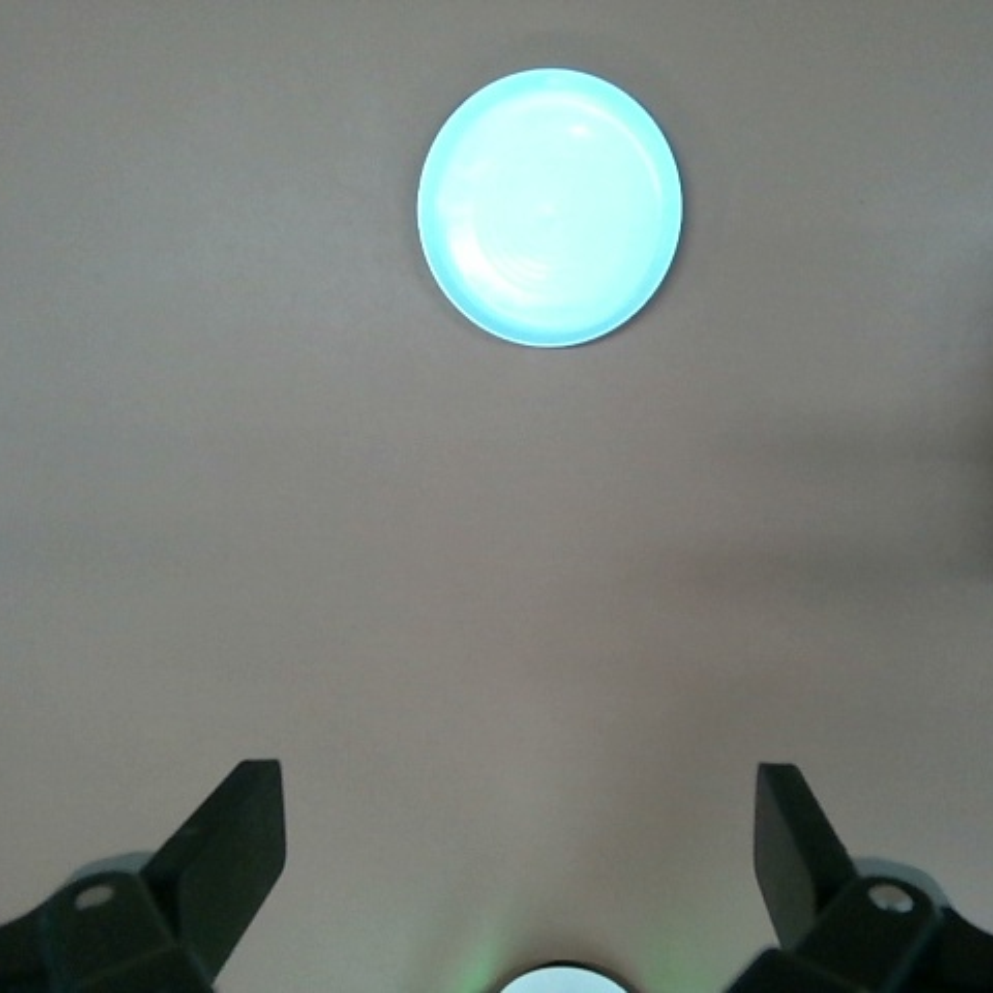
[request] The plate @ (x=551, y=187) — depth?
[A] 0.35 metres
[B] 0.90 metres
[C] 0.57 metres
[D] 0.22 metres
[reply] C
[request] Could a parallel gripper set to 0.1 metres close around the plate @ (x=551, y=187)?
[A] No
[B] Yes
[reply] A
